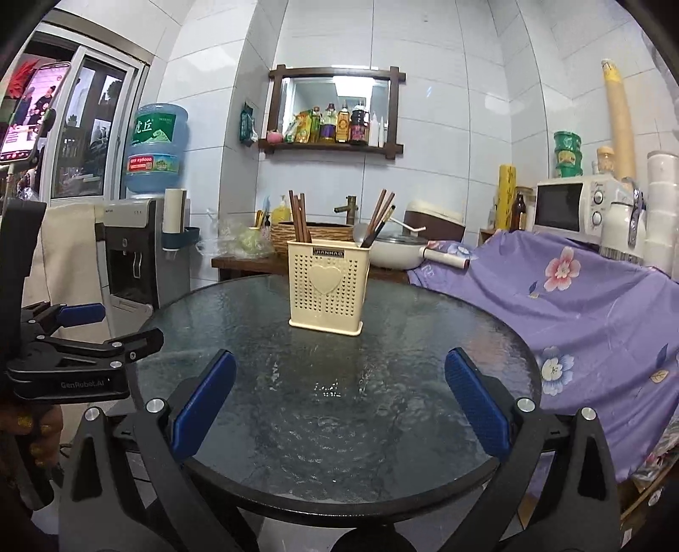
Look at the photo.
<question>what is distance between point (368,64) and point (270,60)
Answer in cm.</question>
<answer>58.8 cm or so.</answer>
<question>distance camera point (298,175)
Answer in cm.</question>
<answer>Roughly 133.7 cm.</answer>
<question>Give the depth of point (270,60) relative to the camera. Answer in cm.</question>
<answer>113.0 cm from the camera.</answer>
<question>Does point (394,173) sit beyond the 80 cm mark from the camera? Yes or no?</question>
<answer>yes</answer>
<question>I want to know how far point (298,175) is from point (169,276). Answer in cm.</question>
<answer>I get 83.5 cm.</answer>
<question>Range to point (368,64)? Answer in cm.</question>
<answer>It's 114.7 cm away.</answer>
